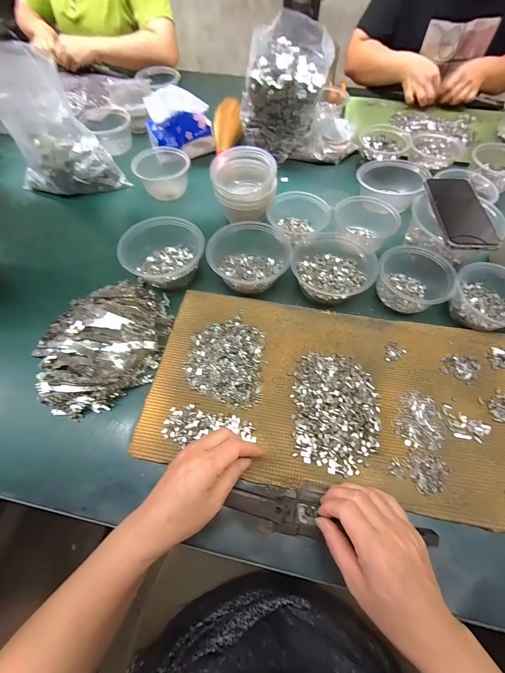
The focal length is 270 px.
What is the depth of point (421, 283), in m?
0.418
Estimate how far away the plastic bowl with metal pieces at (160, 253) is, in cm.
46.4
